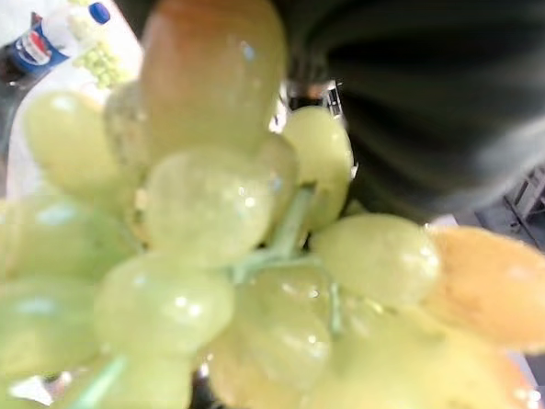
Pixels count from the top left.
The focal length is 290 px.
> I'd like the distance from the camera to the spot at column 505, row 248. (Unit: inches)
3.4 in
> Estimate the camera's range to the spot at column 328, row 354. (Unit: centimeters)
7.7 cm
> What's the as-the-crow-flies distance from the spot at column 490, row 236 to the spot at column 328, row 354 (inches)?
2.5 in
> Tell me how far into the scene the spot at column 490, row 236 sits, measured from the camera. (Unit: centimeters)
9.0 cm
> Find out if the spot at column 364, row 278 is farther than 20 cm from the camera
No
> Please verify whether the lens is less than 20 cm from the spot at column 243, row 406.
Yes
